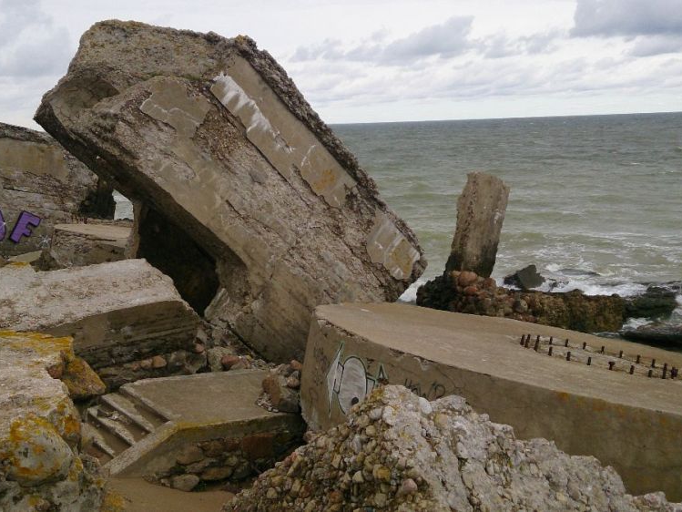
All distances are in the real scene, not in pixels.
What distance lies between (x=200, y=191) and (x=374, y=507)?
3.96m

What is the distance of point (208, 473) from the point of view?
437 centimetres

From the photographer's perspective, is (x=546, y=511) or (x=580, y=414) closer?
(x=546, y=511)

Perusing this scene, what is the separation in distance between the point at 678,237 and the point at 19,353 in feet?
53.8

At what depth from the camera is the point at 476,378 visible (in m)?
3.61

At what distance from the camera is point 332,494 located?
7.51ft

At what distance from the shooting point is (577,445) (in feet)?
11.0

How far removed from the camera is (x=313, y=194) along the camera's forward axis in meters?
6.23

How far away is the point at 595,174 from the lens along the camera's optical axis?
30.6 meters

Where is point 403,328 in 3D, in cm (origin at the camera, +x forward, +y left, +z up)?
(490, -41, -47)

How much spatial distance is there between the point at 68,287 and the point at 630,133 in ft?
219

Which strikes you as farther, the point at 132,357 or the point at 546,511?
the point at 132,357

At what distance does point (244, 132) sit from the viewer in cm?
599

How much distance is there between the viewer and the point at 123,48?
586 cm

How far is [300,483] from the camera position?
2446 millimetres

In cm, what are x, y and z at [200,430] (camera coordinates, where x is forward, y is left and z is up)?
(435, 82, -102)

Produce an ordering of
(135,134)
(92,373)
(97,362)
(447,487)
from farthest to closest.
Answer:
(135,134), (97,362), (92,373), (447,487)

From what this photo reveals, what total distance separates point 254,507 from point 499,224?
7069mm

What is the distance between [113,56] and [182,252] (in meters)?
1.91

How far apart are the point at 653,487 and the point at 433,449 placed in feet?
5.03

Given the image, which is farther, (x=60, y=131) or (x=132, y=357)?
(x=60, y=131)

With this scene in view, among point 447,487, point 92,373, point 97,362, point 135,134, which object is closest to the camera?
point 447,487

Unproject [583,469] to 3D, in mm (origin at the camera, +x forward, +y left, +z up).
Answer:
(2544, -809, -715)
